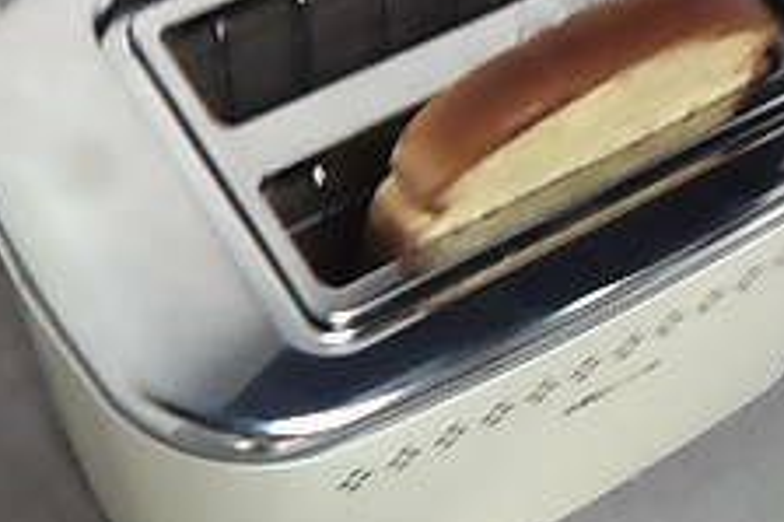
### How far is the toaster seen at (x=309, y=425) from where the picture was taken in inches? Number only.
14.1

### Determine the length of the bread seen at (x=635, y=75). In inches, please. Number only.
4.2

